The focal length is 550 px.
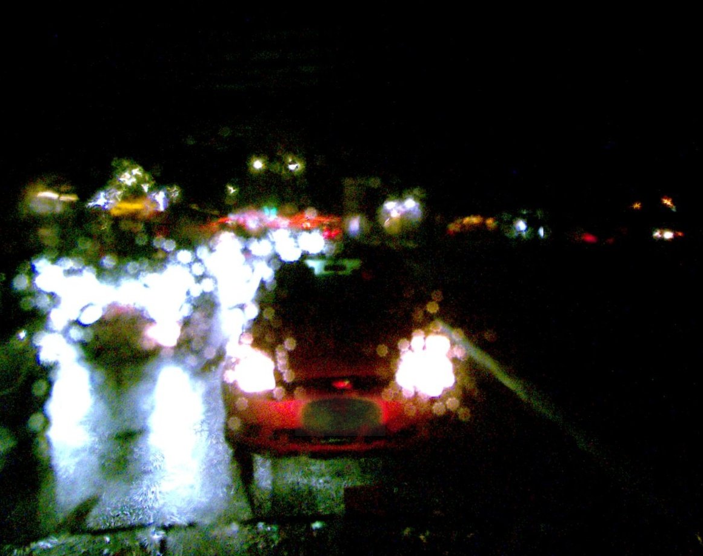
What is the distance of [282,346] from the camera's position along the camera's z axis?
403 centimetres

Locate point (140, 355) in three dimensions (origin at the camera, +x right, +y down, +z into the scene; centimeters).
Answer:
(-307, 111, 807)

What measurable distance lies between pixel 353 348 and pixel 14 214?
20923mm

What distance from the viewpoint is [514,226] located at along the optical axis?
63.5 meters

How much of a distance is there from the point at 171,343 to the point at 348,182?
112 feet

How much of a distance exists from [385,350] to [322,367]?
1.83ft

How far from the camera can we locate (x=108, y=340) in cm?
810

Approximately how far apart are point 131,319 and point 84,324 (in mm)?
656

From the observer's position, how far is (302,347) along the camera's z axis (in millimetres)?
3923

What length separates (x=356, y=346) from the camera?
4.01 meters

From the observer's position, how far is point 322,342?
13.1 ft

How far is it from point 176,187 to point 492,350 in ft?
236

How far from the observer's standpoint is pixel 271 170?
7870 cm

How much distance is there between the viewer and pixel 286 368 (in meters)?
3.75

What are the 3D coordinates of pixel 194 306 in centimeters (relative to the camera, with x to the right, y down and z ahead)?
(-263, 46, 925)

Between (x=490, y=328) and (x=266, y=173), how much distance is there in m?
73.2

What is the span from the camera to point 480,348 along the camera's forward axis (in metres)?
7.06

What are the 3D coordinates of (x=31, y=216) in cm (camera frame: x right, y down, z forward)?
(-1256, -244, 2132)
